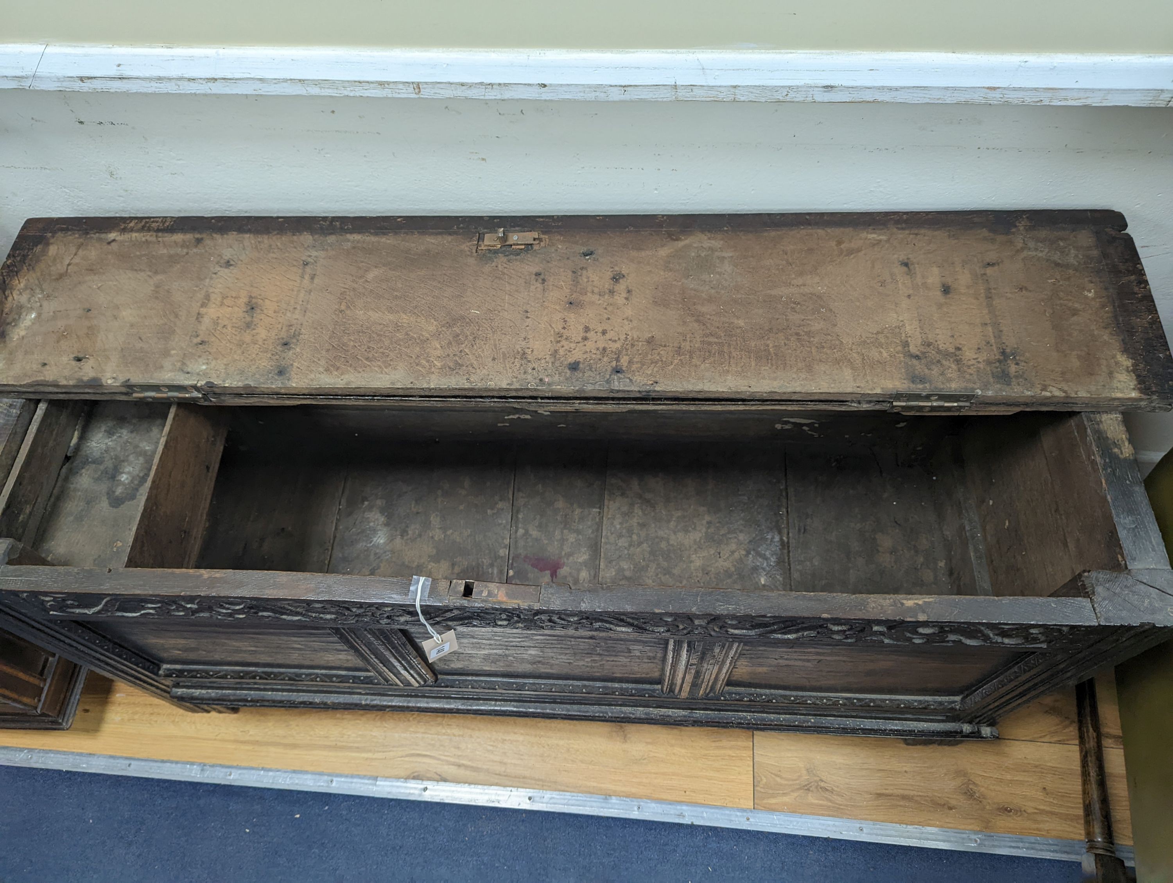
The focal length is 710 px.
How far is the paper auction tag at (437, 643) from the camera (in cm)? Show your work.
Edges: (424, 652), (456, 636)
Real span ~ 6.0 cm
Apparent span = sqrt((456 - 424)**2 + (652 - 636)**2) = 36 px
Depth = focal length * real span / apparent span = 710 * 6.0 / 36 = 118.3 cm
